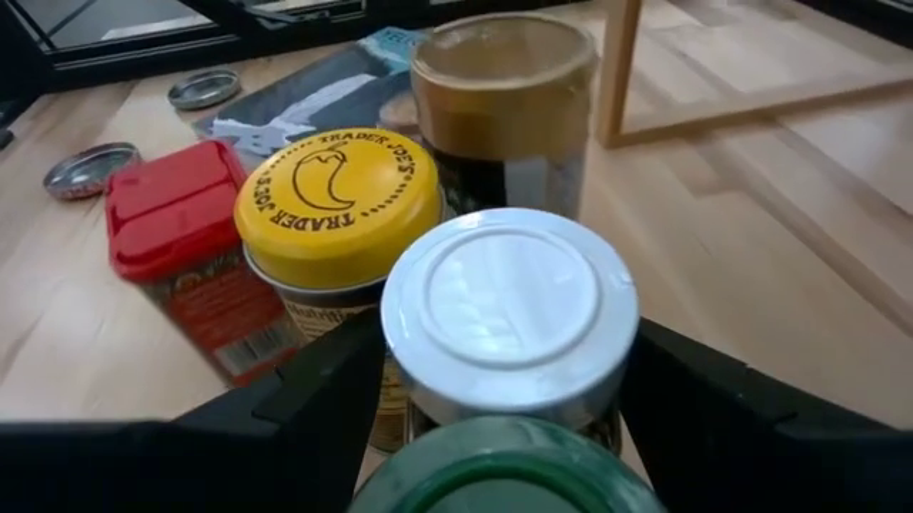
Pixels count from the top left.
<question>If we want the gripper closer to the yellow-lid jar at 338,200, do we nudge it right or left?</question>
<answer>left</answer>
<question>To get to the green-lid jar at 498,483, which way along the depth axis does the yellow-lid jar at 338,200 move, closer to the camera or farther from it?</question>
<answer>closer</answer>
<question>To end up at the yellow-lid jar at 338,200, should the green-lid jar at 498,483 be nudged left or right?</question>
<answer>left</answer>
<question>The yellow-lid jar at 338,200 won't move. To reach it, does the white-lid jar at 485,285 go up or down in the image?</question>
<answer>up</answer>
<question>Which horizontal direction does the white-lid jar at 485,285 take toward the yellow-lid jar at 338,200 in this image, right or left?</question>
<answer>left</answer>
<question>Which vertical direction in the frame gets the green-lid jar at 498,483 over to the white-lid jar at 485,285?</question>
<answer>up</answer>
